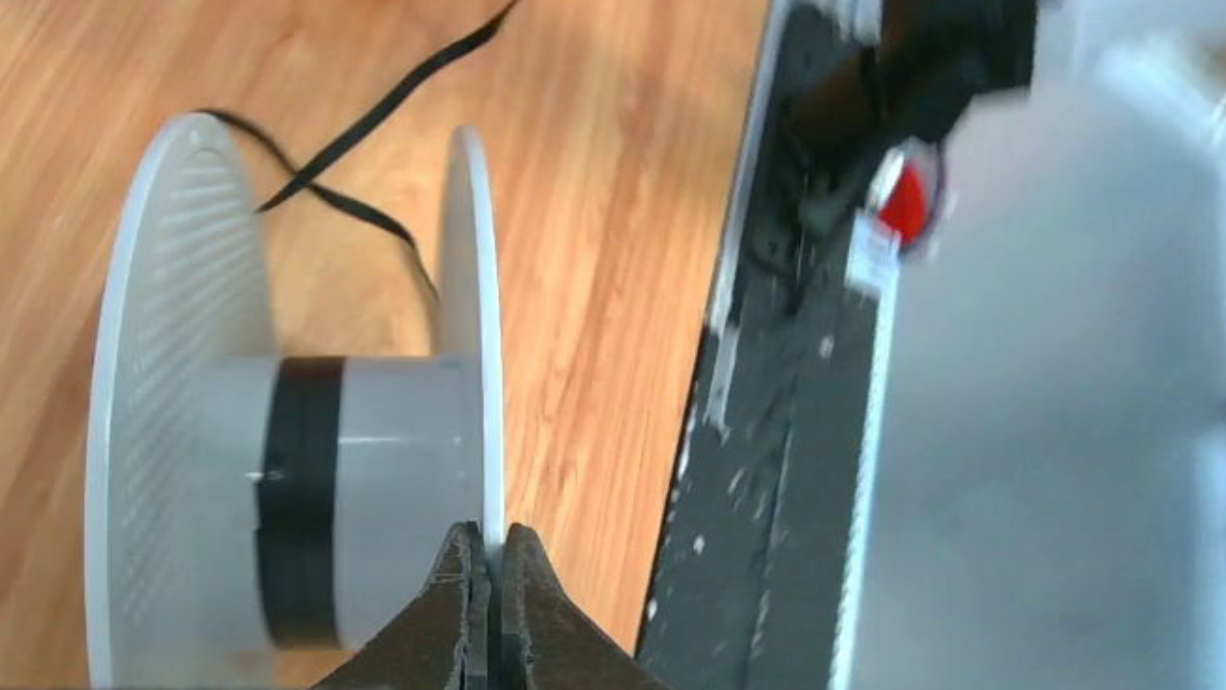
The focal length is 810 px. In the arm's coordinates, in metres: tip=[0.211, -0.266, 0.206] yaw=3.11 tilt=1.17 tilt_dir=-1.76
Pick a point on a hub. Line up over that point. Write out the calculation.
Hub: at (299, 497)
Going straight down, the gripper lands at: (318, 599)
Error right in the picture ≈ -0.031 m
Error up in the picture ≈ 0.013 m
Picture right, in the arm's axes = (cos(yaw), sin(yaw)) = (cos(3.11), sin(3.11)) = (-1.000, 0.032)
Picture up, in the arm's axes = (-sin(yaw), cos(yaw)) = (-0.032, -1.000)
Move = error right × picture right + error up × picture up = -0.031 × (-1.000, 0.032) + 0.013 × (-0.032, -1.000) = (0.031, -0.014) m
New position = tip + move = (0.211, -0.266) + (0.031, -0.014) = (0.242, -0.280) m
Distance to move = √(0.031² + (-0.014)²) = 0.034 m
Lined up already (within 0.02 m)? 0.034 ≥ 0.02, so no
